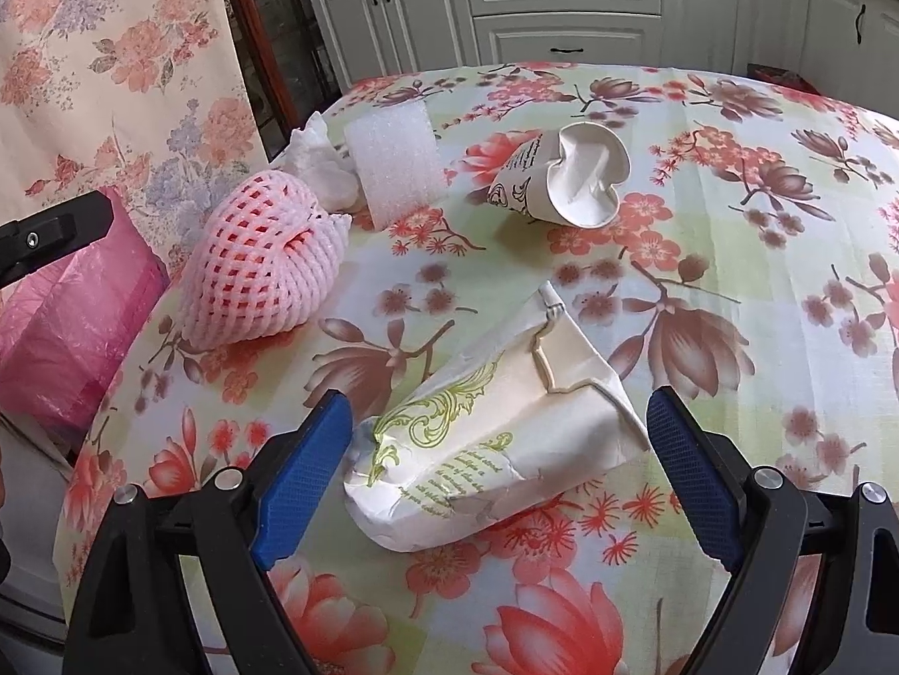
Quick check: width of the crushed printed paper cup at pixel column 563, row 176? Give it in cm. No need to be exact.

Approximately 5 centimeters.

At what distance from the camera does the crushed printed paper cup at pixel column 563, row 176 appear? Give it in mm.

Approximately 179 millimeters.

